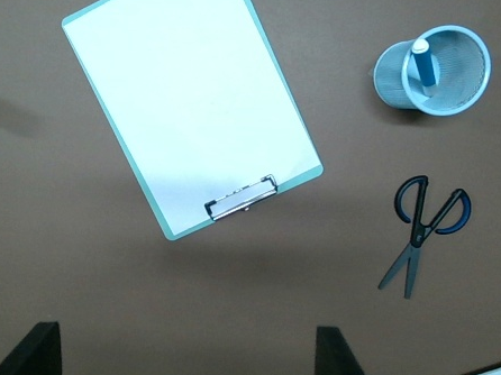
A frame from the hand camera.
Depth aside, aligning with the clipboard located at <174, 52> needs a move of 4.2 cm left and 17.1 cm up.
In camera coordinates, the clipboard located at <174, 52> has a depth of 53.5 cm.
